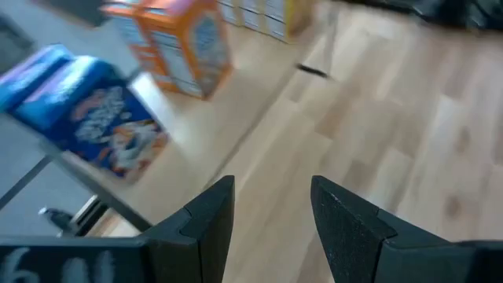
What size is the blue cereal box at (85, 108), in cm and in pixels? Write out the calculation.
Actual size ≈ 12.2 cm
Opposite edges: (50, 79), (150, 162)
Apparent size = √((150 − 50)² + (162 − 79)²) = 130 px
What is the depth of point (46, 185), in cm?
153.5
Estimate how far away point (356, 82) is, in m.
0.503
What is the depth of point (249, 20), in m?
0.381
